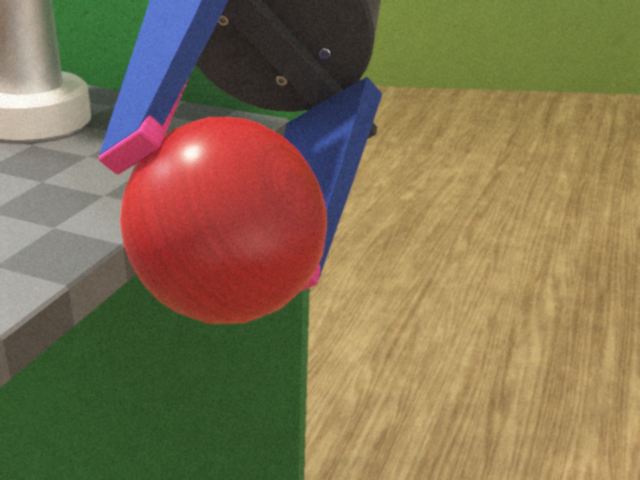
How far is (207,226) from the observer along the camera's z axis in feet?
0.645

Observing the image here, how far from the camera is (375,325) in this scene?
1.795 m

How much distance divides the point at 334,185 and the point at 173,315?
66.2cm

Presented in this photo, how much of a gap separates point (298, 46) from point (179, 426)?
770mm

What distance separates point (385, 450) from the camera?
1439 millimetres

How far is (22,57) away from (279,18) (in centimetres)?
39.8

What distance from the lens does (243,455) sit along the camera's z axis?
3.135 ft

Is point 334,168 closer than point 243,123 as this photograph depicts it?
No

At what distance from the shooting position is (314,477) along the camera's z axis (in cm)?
137.5

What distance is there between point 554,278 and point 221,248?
6.306 ft

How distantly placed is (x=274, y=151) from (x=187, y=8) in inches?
2.51

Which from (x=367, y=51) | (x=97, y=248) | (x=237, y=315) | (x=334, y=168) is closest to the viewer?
(x=237, y=315)

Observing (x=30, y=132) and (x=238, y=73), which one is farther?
(x=30, y=132)

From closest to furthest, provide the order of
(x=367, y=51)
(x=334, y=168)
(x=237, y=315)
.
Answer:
(x=237, y=315) < (x=334, y=168) < (x=367, y=51)

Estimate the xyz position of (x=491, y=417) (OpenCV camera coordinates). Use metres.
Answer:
(0.343, 0.355, 1.529)

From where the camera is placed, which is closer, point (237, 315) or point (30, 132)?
point (237, 315)

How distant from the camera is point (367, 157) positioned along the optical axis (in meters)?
2.689

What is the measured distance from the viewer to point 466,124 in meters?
3.016

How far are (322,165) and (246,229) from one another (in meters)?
0.085

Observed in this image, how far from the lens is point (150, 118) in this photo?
0.689 feet

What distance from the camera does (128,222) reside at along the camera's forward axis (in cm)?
20.9

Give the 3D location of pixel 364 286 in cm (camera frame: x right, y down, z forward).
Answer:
(11.3, 11.8, 194.4)

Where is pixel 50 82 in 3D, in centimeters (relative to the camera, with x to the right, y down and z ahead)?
(-22.4, -13.1, 63.6)
